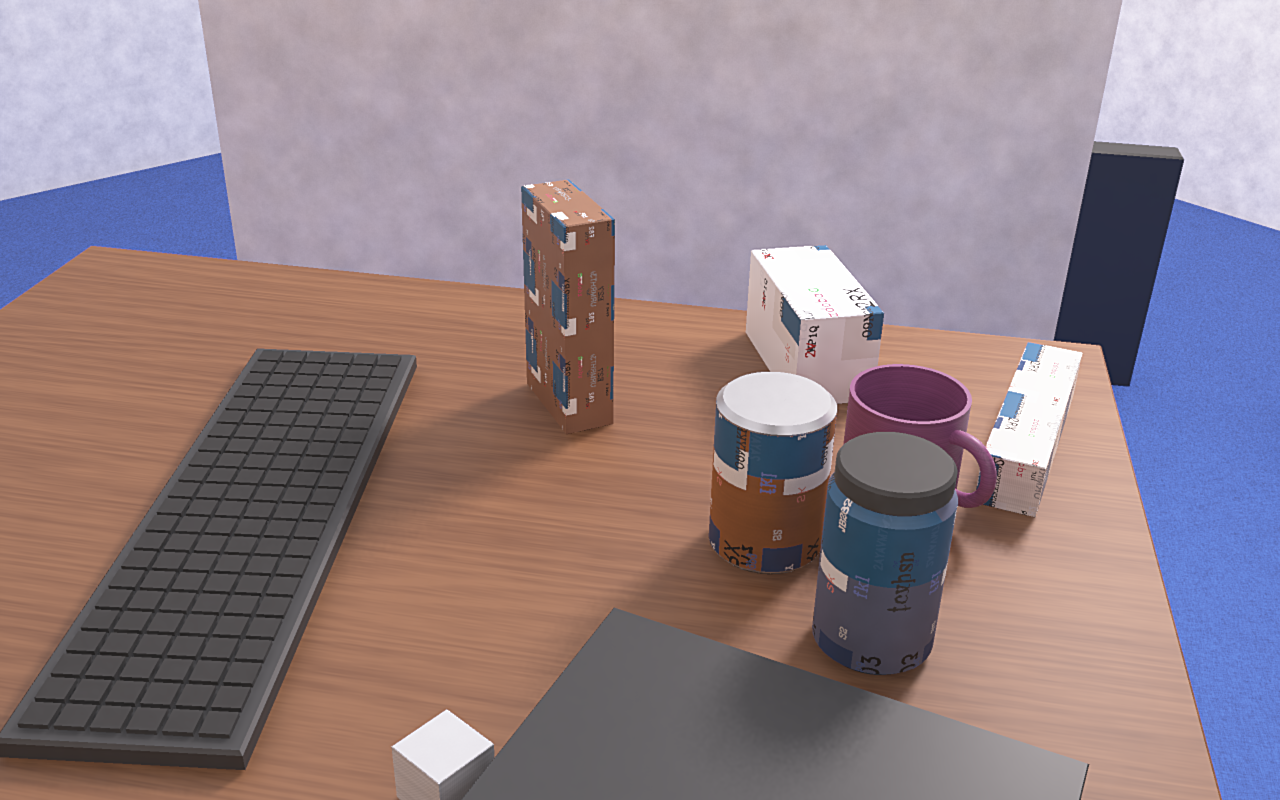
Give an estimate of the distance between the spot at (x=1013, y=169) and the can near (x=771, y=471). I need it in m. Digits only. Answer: 0.697
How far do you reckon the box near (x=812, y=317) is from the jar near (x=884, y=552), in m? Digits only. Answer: 0.308
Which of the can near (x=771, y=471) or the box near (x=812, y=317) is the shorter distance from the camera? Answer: can
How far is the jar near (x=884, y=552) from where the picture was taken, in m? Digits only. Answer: 0.679
